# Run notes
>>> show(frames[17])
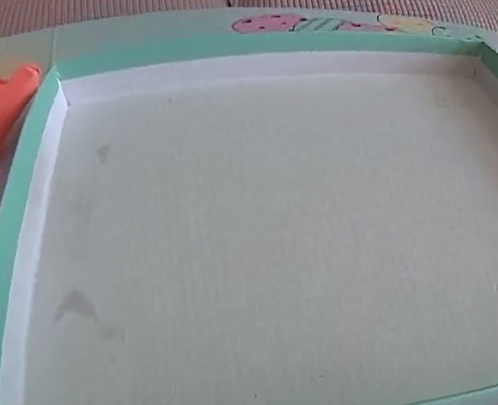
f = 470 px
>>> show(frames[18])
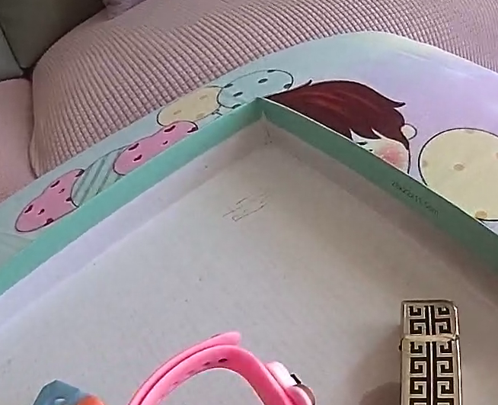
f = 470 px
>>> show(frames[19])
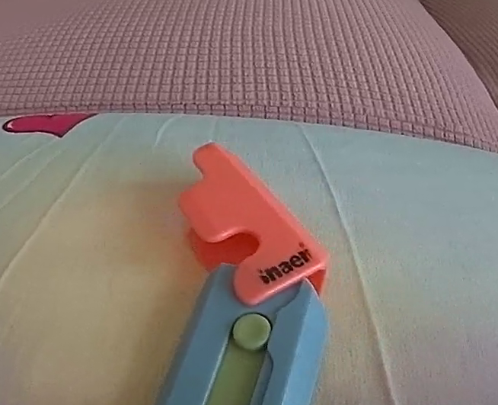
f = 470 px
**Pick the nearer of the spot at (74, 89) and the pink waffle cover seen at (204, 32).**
the spot at (74, 89)

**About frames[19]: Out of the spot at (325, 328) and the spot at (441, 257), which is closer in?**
the spot at (325, 328)

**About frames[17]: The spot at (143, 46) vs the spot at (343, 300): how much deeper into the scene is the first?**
about 0.09 m

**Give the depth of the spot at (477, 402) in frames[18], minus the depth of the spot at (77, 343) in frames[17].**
-0.03 m

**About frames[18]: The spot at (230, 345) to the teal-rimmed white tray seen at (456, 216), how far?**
about 0.10 m

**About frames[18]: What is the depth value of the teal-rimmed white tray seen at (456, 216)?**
about 0.17 m

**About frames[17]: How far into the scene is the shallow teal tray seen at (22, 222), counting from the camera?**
about 0.19 m

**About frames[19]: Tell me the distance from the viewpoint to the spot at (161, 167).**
about 0.20 m

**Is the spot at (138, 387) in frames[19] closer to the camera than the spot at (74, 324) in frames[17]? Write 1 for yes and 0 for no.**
1

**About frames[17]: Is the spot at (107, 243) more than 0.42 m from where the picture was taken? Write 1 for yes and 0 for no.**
0

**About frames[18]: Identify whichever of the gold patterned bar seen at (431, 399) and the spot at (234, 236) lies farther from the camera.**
the spot at (234, 236)

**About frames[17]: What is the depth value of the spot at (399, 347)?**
about 0.16 m

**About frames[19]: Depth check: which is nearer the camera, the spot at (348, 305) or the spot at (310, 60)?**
the spot at (348, 305)

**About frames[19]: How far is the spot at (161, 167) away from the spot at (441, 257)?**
about 0.12 m

